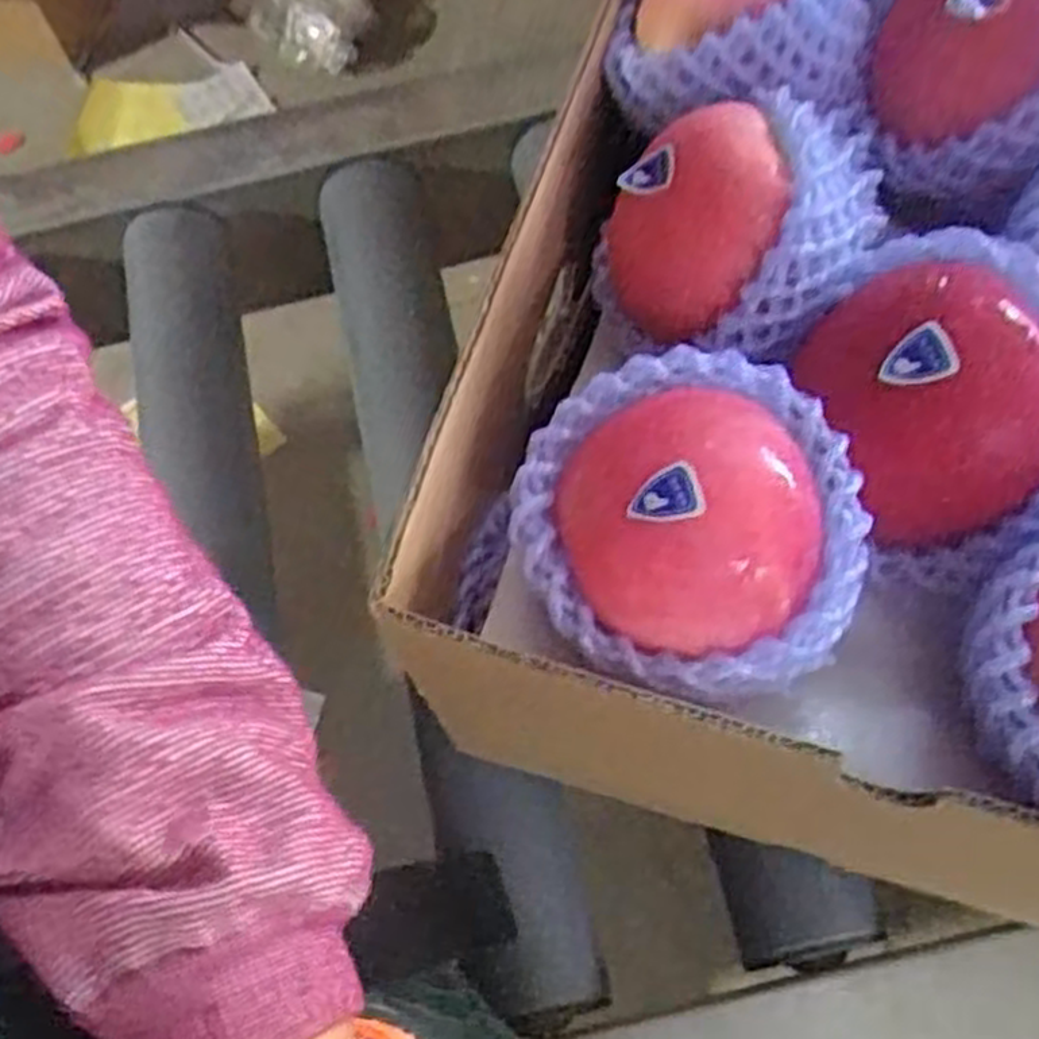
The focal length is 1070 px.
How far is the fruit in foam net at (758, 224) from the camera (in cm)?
35.7
